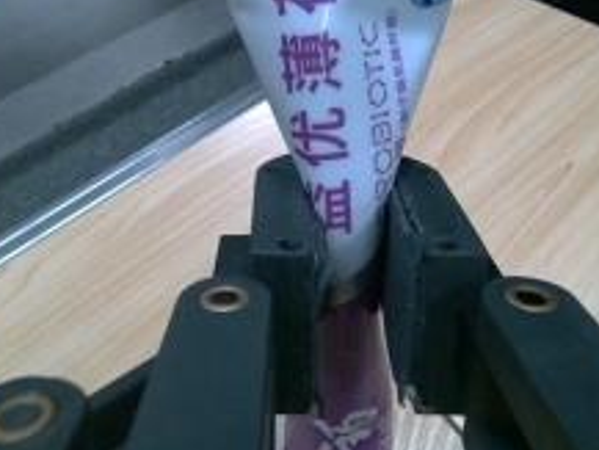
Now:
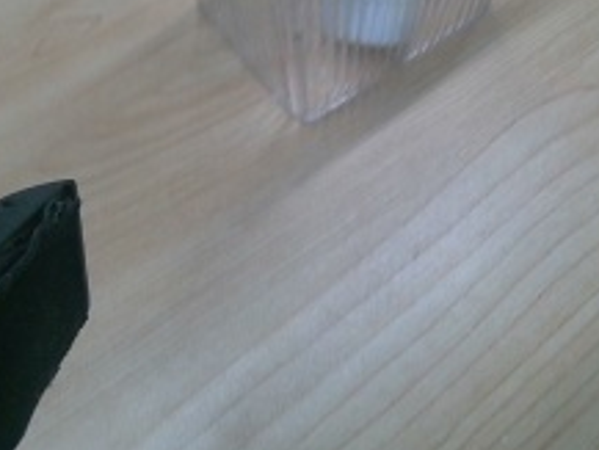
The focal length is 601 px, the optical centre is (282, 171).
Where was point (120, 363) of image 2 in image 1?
out of view
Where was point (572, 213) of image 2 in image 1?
out of view
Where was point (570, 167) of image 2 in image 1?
out of view
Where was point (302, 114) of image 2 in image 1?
out of view
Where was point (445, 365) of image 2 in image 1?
out of view
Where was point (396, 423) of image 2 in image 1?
out of view
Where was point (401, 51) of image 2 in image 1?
out of view
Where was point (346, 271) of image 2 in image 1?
out of view
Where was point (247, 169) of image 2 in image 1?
out of view
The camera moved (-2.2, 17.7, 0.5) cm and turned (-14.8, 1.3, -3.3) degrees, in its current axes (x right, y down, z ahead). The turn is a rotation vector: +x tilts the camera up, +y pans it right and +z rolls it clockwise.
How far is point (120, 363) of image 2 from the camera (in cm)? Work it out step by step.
Match in image 1: out of view, so can't triangulate
Estimated depth ≈ 19.0 cm
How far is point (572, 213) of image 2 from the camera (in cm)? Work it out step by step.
Match in image 1: out of view, so can't triangulate
Estimated depth ≈ 20.3 cm
